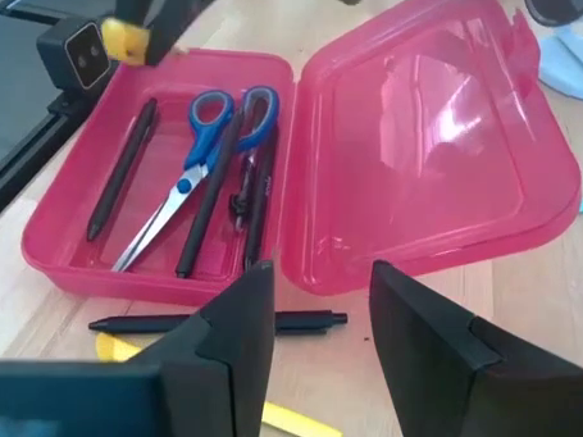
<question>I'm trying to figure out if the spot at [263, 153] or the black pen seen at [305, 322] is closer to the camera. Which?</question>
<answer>the black pen seen at [305, 322]</answer>
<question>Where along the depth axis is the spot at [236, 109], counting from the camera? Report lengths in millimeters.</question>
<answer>about 338 mm</answer>
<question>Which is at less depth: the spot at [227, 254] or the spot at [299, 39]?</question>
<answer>the spot at [227, 254]</answer>
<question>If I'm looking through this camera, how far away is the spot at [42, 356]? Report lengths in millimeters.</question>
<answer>about 212 mm</answer>
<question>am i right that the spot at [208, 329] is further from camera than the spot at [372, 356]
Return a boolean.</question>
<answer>false</answer>
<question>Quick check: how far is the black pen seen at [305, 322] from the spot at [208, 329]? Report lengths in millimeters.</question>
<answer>about 168 mm</answer>
